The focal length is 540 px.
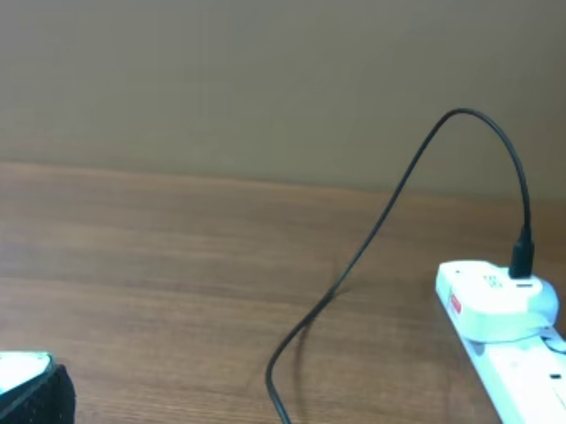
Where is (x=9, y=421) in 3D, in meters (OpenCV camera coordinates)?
(-0.039, 0.030, 0.081)

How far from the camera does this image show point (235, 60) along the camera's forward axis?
594mm

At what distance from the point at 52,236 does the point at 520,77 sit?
497 millimetres

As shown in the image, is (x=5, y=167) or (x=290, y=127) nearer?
(x=290, y=127)

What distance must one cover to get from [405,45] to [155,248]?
0.33 meters

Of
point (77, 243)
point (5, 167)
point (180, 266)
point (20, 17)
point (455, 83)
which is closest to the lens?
point (180, 266)

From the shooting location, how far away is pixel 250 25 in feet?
1.88

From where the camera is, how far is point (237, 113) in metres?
0.62

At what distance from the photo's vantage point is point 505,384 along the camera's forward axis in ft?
1.05

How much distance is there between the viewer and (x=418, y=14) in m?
0.54

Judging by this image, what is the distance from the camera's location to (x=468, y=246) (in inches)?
20.33

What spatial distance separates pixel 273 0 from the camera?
22.01 inches

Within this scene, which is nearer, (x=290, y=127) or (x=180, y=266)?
(x=180, y=266)

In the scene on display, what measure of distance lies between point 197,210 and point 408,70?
0.27 m

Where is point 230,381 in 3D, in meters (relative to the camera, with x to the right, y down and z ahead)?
(-0.033, 0.110, 0.357)

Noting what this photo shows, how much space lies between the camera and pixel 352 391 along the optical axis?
349 millimetres

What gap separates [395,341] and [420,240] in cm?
16.0

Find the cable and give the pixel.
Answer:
(352, 268)
